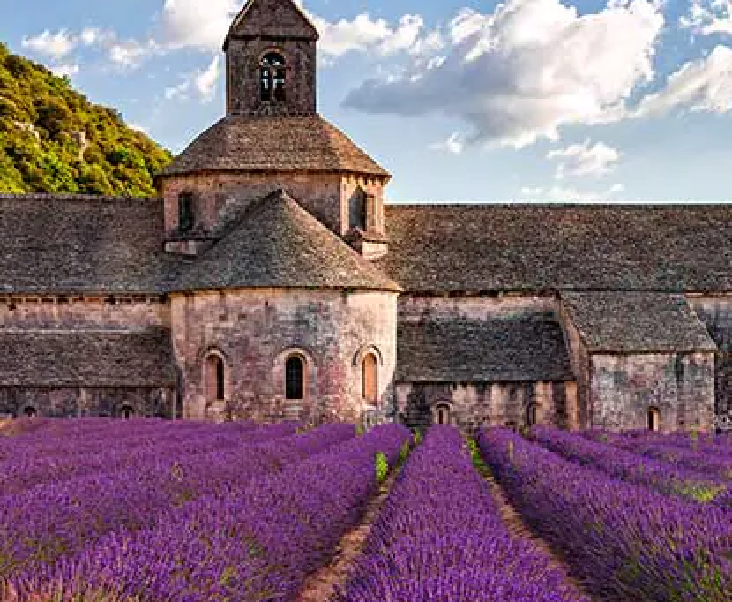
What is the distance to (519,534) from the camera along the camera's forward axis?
1297 centimetres

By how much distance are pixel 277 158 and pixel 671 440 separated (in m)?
17.0

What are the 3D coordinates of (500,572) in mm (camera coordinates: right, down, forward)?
(766, 1553, 6508)

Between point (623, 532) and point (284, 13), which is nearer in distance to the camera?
point (623, 532)

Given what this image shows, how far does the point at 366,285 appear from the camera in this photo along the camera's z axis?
31514 millimetres

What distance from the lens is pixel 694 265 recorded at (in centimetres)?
3680

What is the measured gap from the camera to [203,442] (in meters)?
19.5

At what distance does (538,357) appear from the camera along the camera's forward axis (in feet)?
112

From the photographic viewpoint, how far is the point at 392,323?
32969 millimetres

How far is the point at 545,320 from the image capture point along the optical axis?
3519 centimetres

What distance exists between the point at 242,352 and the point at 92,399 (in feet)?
14.7

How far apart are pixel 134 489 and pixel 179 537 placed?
4054 mm

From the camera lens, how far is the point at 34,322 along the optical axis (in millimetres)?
33417

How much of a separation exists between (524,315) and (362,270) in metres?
5.92

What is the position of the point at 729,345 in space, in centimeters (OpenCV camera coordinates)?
(1156, 140, 3612)

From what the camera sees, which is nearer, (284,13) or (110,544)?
(110,544)

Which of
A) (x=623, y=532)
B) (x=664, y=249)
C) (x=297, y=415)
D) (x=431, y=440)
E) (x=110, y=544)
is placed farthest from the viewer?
(x=664, y=249)

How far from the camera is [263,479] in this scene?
12.8 metres

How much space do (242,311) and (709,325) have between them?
15054mm

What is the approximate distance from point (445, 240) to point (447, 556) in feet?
99.3

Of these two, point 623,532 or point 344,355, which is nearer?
point 623,532

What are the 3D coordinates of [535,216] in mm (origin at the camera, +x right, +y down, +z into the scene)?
(5763, -2882, 38662)

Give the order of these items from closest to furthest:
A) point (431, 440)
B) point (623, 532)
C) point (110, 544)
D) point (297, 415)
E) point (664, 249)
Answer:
point (110, 544)
point (623, 532)
point (431, 440)
point (297, 415)
point (664, 249)
